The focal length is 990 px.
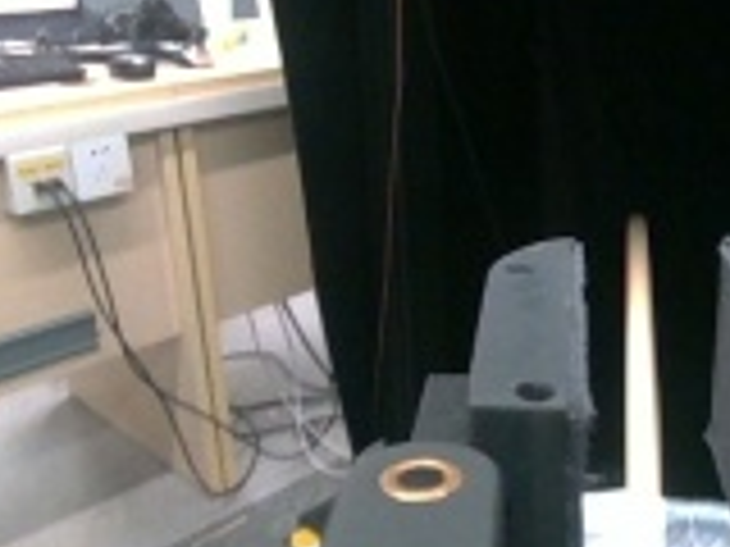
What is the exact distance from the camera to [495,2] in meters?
1.416

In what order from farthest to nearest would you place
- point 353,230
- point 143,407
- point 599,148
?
point 143,407 → point 353,230 → point 599,148

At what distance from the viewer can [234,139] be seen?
1679 mm

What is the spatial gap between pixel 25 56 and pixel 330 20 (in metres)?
0.599

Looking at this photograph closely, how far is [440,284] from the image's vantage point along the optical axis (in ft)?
5.035

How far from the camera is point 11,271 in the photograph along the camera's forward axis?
1.513 m

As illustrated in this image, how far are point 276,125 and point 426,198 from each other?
1.197 ft

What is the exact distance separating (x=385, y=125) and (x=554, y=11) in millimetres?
288

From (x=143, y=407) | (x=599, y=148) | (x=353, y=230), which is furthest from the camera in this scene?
(x=143, y=407)

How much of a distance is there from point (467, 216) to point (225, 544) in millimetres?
676

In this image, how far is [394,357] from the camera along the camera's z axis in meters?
1.591

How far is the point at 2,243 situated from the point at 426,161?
60.1cm

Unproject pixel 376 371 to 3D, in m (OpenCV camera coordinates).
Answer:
(0.025, 0.156, 1.605)

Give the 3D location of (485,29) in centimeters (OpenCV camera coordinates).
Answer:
(17.9, -35.5, 143.0)

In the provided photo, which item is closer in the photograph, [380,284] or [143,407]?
[380,284]

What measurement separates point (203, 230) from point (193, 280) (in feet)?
0.275

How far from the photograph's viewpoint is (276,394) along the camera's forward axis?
2.136 metres

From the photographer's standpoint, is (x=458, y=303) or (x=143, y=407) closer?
(x=458, y=303)

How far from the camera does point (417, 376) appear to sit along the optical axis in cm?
159.0

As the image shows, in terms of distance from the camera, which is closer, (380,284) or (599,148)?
(599,148)

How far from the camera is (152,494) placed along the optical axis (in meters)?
1.845

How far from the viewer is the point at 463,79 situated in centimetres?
145.3

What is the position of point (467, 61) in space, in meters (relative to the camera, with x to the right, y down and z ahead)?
(0.154, -0.310, 1.445)
